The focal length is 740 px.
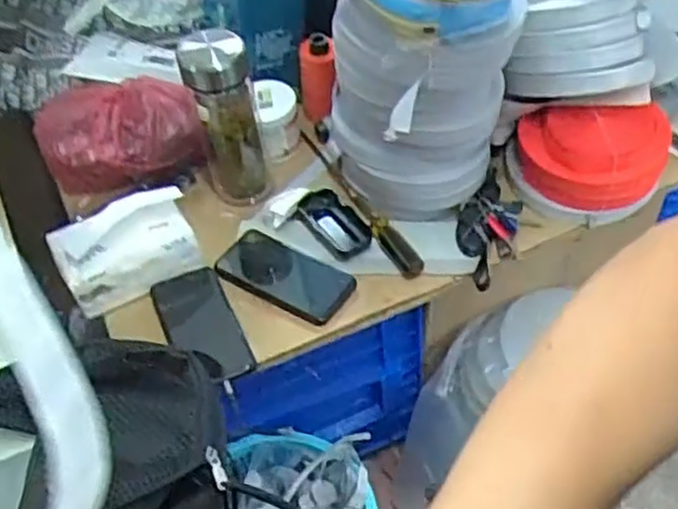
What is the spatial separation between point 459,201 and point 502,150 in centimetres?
10.8

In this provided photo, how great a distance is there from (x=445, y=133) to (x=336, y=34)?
0.159m

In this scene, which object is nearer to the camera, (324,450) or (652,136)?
(652,136)

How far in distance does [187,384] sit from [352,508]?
53.7 centimetres

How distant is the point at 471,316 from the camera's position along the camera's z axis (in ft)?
3.534

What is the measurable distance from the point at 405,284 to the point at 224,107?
293 millimetres

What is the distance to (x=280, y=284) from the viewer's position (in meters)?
1.100

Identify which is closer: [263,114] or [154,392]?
[154,392]

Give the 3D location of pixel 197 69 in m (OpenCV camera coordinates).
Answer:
(-0.150, -0.197, 0.832)

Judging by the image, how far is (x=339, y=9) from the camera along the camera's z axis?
30.77 inches

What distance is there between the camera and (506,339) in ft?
3.324

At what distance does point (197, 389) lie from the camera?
1.511 feet

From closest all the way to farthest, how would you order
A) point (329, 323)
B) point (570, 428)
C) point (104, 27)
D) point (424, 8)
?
point (570, 428) → point (424, 8) → point (329, 323) → point (104, 27)

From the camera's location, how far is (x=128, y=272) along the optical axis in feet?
2.769

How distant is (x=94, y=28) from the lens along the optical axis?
3.608 feet

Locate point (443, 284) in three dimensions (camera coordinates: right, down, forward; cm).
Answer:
(12.3, 3.6, 86.0)

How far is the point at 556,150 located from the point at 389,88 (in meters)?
0.217

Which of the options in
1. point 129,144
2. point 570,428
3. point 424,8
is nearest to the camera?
point 570,428

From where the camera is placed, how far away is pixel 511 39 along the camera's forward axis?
78.2cm

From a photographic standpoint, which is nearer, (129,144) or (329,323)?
(329,323)

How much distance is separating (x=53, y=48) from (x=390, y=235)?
558mm

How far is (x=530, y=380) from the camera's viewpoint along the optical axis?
0.315 metres

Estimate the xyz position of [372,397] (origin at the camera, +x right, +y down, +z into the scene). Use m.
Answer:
(0.049, 0.207, 1.053)
